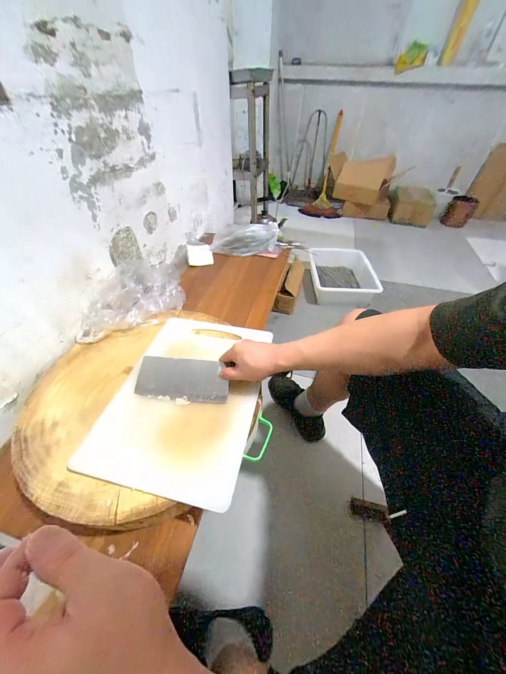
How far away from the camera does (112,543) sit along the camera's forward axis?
1.263ft

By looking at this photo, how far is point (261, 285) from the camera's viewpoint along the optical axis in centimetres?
110.4

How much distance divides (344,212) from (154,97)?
6.055ft

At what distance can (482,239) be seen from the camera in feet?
6.384

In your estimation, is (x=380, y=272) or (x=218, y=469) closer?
(x=218, y=469)

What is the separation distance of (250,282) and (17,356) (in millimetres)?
797

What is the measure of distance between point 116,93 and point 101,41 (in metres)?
0.078

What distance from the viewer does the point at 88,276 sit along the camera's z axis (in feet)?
1.961

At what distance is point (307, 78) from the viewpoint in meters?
1.767

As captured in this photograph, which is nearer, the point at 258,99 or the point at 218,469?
the point at 218,469

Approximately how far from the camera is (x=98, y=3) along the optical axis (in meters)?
0.525

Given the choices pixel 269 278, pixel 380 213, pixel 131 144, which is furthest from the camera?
pixel 380 213

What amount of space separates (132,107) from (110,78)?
0.074 metres

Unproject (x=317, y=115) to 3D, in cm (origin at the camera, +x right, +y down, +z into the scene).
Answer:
(51.1, -175.0, 195.3)

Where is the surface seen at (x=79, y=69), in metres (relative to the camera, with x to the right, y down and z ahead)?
(-0.337, -0.522, 0.481)

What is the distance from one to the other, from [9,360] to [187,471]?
400 millimetres

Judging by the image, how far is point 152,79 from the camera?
73.8cm

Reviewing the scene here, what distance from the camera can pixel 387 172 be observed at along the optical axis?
1.996 m

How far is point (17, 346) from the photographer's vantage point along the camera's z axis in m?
0.473

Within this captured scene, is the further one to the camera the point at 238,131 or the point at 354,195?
the point at 354,195

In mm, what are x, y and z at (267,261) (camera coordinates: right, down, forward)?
(58, -310, 1015)

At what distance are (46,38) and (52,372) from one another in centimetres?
59.9

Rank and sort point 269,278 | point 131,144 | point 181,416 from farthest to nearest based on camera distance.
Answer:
point 269,278 → point 131,144 → point 181,416
